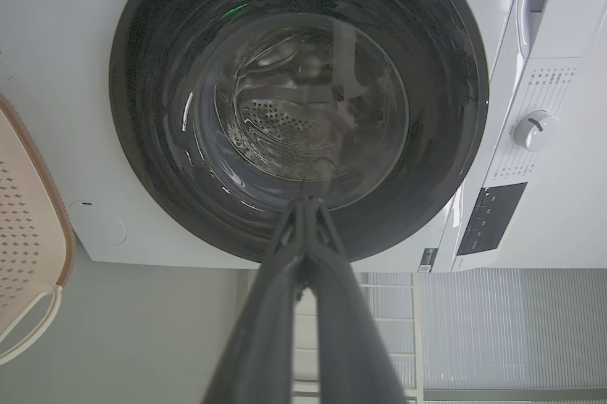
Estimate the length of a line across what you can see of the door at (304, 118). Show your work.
Real span: about 49.4 cm
Opposite edges: (113, 118), (486, 118)
Span in pixels = 486 - 113 = 373 px
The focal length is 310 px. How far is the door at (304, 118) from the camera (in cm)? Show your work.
Depth = focal length * real span / span in pixels = 310 * 49.4 / 373 = 41.1 cm
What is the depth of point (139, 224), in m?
0.562
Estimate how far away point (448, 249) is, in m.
0.563
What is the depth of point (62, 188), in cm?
52.3
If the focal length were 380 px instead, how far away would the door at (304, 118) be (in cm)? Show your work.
Depth = focal length * real span / span in pixels = 380 * 49.4 / 373 = 50.3 cm
